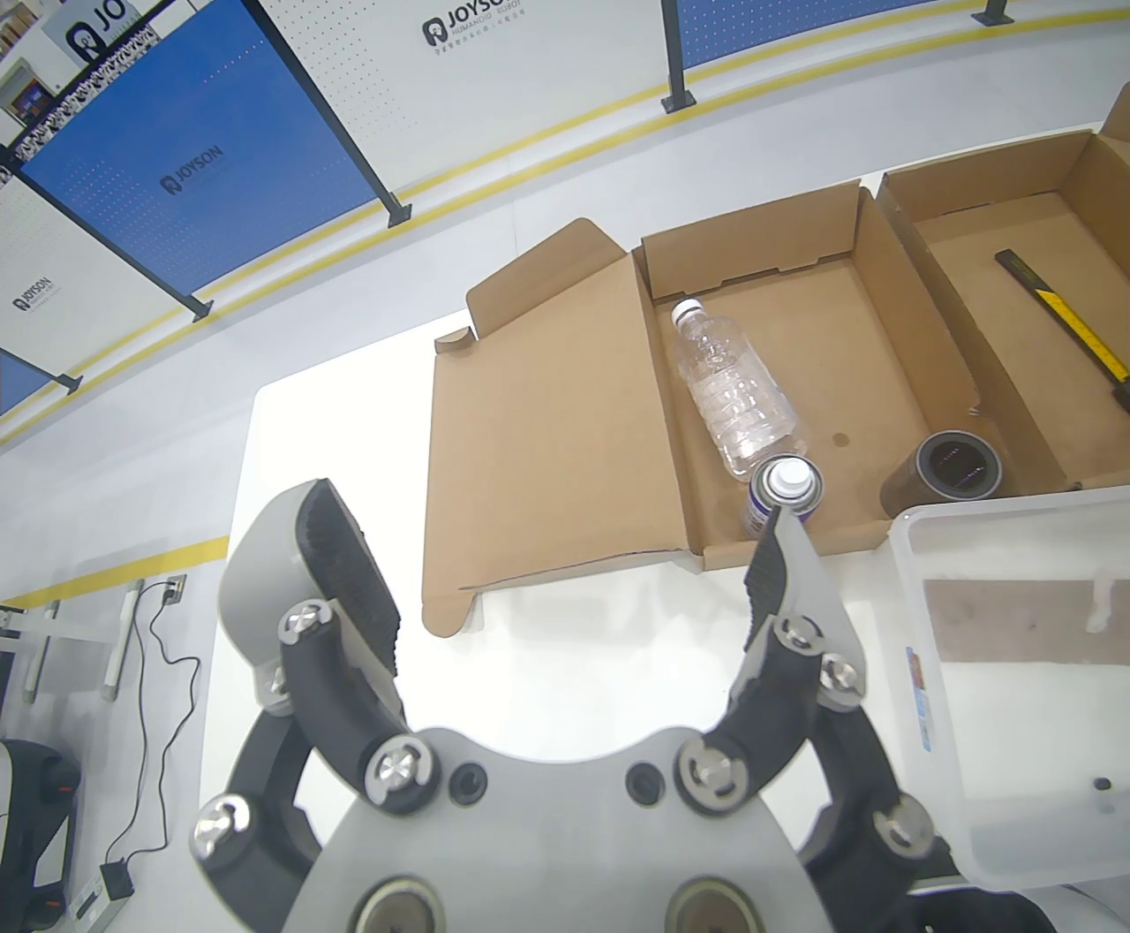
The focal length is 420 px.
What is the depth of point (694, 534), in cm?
33.0
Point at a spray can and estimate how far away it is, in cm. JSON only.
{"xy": [790, 481], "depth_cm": 25.9}
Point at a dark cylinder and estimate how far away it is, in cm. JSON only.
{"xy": [951, 465], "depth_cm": 27.4}
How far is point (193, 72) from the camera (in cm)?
154.7
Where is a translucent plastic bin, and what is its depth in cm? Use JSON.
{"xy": [1002, 607], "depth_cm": 28.4}
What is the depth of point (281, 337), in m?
2.129
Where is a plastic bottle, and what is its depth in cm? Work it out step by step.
Location: (747, 413)
Endpoints: (695, 400), (765, 366)
Size in the image = sqrt((765 - 695)^2 + (400 - 366)^2) = 78 px
Real size ≈ 6.1 cm
Depth = focal length * real size / size in the image = 420 * 6.1 / 78 = 32.8 cm
